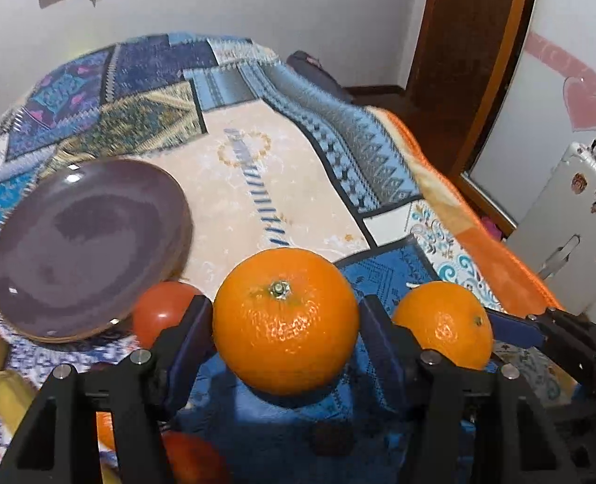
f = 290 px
Operator: Need the farther of the spot at [483, 276] and the spot at [148, 342] from the camera.
Robot: spot at [483, 276]
Operator: Depth of the spot at [210, 205] from the viewer, in cm?
Robot: 23.5
Operator: Which has the larger depth value, the spot at [314, 52] or the spot at [406, 252]?
Robot: spot at [314, 52]
Operator: i need the depth for the spot at [353, 70]
(Unit: cm)
Robot: 169.8
Operator: Guess how far the spot at [121, 180] is from the lens. (Unit: cm)
Robot: 23.4
Operator: What's the length of the vector from the spot at [314, 52] to the spot at [353, 70], in cm?
Robot: 37.2
